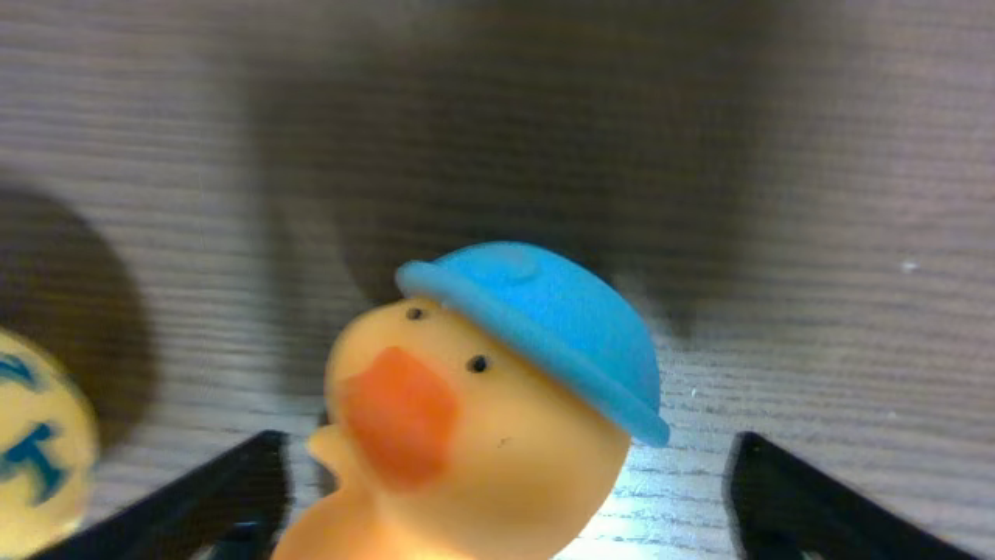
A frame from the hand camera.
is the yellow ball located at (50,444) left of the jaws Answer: yes
